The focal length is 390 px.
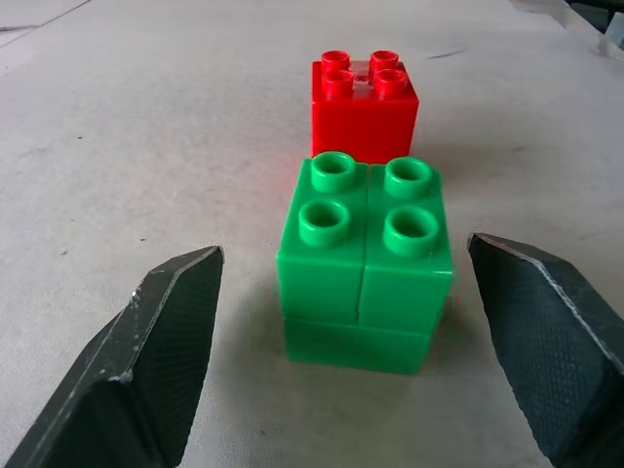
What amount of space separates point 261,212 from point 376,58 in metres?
0.064

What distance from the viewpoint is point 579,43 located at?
0.242m

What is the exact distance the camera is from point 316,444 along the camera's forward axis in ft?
0.265

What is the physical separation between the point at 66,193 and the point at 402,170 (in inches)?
4.84

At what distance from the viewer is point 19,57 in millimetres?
232

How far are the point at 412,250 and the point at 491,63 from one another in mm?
201

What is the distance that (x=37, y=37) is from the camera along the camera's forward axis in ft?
0.838

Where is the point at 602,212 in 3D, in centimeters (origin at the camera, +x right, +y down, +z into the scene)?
(9.9, -0.8, 13.0)

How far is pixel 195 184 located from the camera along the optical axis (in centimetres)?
14.3

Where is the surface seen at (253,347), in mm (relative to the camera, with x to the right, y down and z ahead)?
(-15, 28, 96)

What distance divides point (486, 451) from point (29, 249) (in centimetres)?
13.9

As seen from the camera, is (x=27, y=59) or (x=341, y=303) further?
(x=27, y=59)

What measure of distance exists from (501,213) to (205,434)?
11.3 cm

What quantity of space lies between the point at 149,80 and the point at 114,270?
0.138 metres

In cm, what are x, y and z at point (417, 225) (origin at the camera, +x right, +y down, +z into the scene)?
(2.1, -0.2, 7.6)

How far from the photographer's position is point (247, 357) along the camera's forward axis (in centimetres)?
9.4

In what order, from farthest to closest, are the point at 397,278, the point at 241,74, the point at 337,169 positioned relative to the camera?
the point at 241,74 → the point at 337,169 → the point at 397,278

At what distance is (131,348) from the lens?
0.060m

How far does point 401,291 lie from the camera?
0.073m

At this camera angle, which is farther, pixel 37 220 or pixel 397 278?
pixel 37 220

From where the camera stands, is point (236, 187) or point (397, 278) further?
point (236, 187)

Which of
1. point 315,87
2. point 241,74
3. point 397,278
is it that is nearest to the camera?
point 397,278

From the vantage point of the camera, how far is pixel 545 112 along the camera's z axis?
0.588 ft
